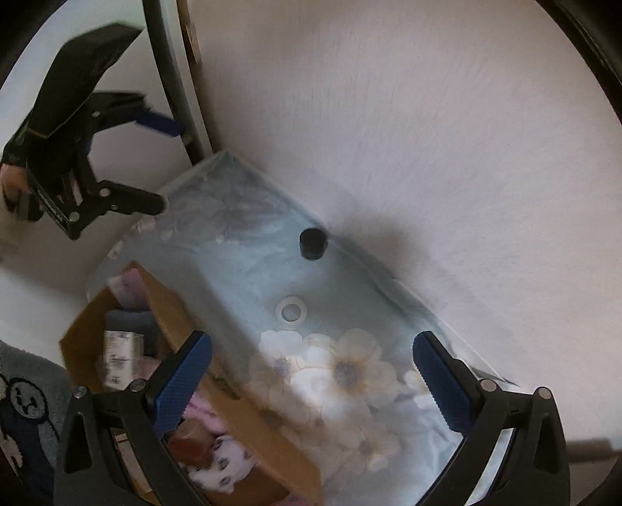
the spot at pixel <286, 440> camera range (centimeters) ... 21
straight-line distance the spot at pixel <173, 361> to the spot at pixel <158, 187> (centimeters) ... 45
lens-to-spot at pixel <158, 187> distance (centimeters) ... 39
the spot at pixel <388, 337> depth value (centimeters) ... 28
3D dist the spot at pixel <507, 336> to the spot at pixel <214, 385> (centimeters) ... 30
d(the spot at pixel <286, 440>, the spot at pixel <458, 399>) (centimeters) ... 23
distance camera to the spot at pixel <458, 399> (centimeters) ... 6
